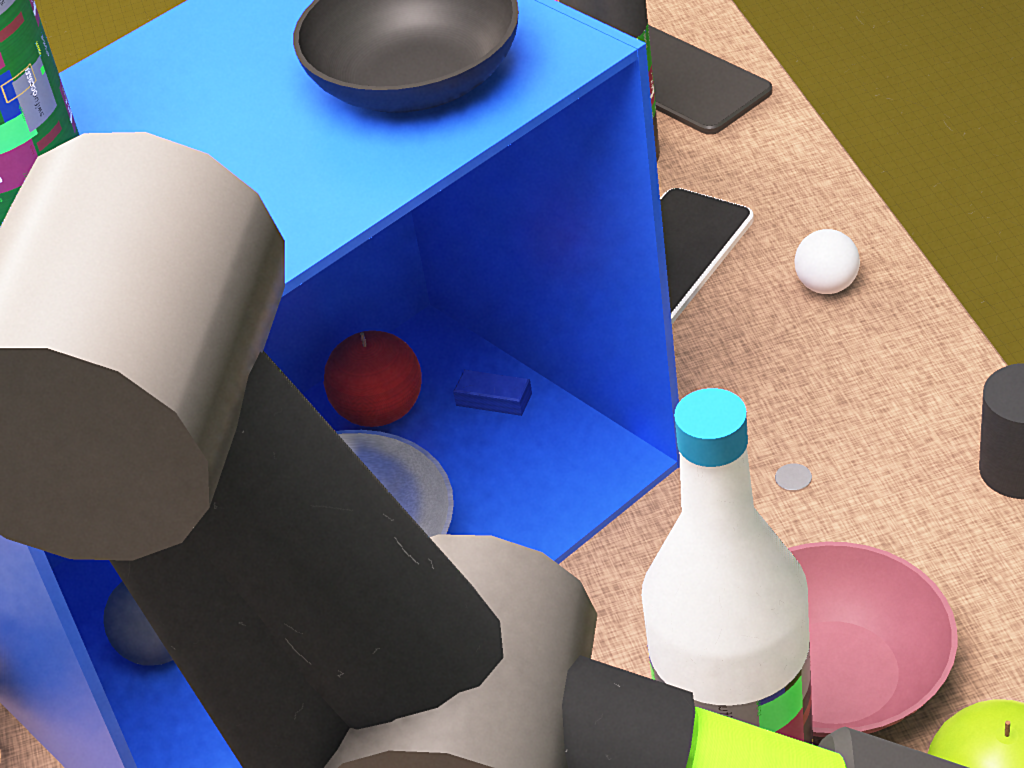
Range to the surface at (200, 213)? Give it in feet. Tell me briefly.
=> Around 1.7 feet.
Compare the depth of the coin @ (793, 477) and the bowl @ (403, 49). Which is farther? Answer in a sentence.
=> The coin, it's more distant.
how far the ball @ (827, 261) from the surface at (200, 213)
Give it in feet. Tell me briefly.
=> Straight line: 2.7 feet.
